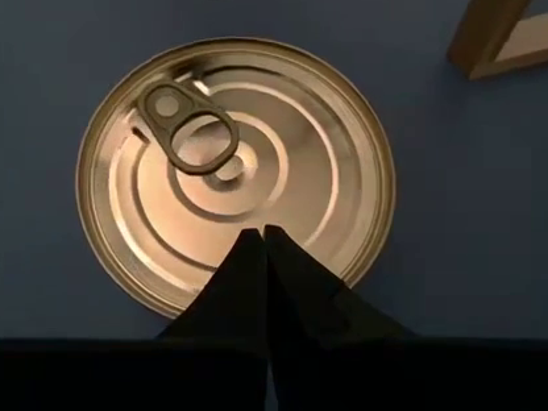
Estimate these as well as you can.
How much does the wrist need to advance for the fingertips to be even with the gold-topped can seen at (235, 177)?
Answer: 37 mm
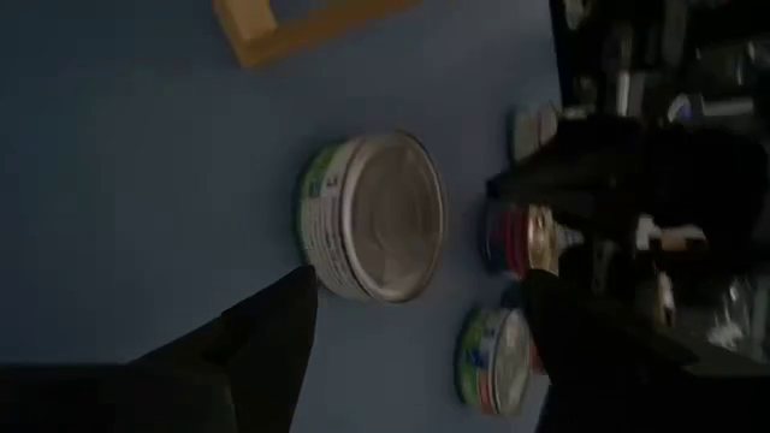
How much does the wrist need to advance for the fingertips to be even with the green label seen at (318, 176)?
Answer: 82 mm
